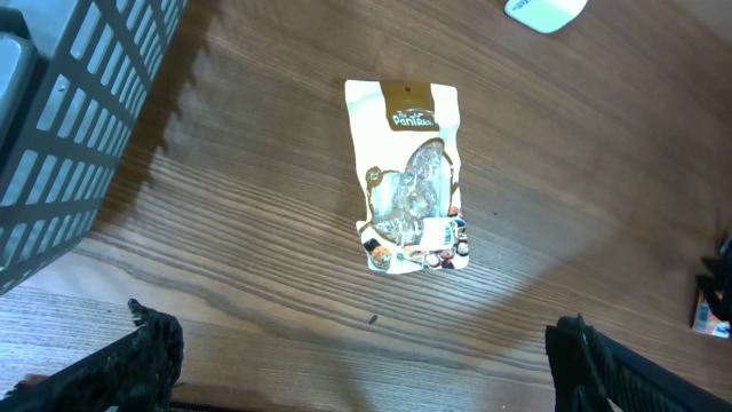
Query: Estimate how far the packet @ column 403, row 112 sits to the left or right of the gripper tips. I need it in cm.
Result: 4.1 centimeters right, roughly.
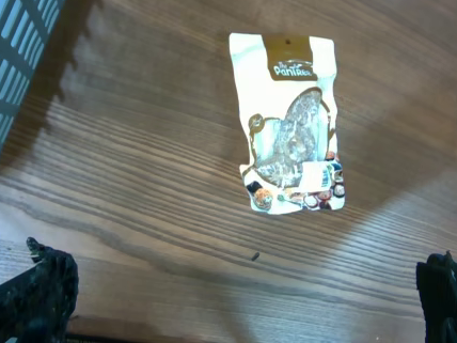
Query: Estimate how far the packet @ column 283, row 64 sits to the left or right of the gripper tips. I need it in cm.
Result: 4.1 centimeters right, roughly.
